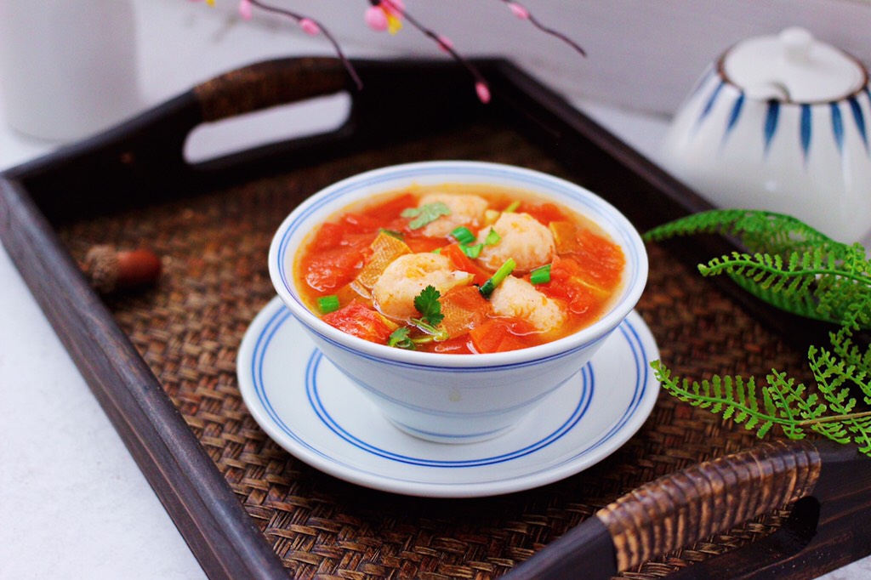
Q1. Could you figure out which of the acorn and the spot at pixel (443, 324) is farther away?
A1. The acorn, it's more distant.

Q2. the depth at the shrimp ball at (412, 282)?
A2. The depth is 503 mm.

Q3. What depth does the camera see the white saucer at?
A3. It's about 510 mm away.

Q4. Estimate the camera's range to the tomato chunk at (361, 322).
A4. It's roughly 496 mm from the lens.

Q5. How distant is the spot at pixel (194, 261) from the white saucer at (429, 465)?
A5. roughly 187 mm

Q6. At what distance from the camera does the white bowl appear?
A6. That's 476 mm.

